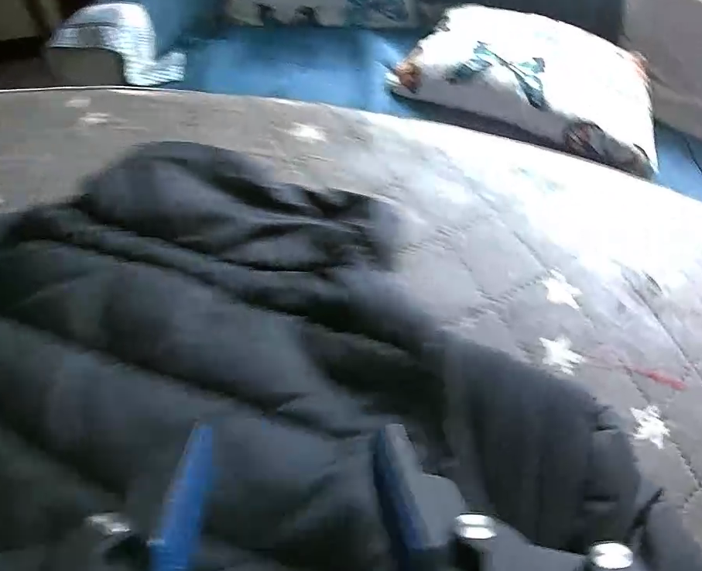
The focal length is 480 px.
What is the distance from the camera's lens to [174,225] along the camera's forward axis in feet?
0.697

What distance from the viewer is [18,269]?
0.176 m

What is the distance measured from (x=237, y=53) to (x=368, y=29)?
1.329ft

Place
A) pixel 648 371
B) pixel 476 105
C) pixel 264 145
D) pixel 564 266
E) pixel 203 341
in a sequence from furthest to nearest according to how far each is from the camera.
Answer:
pixel 476 105
pixel 264 145
pixel 564 266
pixel 648 371
pixel 203 341

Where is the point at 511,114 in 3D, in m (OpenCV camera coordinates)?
(0.353, -0.364, 0.937)

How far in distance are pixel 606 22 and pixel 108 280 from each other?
1543 mm

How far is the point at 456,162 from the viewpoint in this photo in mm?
360

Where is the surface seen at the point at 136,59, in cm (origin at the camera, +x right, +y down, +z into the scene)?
(-53.5, -59.8, 104.6)

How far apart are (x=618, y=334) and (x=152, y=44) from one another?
50.68 inches

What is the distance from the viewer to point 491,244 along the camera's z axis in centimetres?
30.6

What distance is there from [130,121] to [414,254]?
288mm

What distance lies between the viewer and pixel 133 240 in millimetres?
201

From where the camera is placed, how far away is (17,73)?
1.967 metres

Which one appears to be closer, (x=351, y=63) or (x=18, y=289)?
(x=18, y=289)

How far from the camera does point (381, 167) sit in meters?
0.350

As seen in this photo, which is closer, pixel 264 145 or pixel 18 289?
pixel 18 289

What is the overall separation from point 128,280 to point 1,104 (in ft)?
1.564

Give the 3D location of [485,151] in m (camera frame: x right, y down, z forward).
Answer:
(0.113, -0.110, 0.372)

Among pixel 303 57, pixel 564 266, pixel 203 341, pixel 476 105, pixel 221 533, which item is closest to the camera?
pixel 221 533

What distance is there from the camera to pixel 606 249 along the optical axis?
0.310 m

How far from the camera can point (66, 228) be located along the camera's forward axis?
198 millimetres

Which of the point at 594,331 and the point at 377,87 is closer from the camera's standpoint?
the point at 594,331
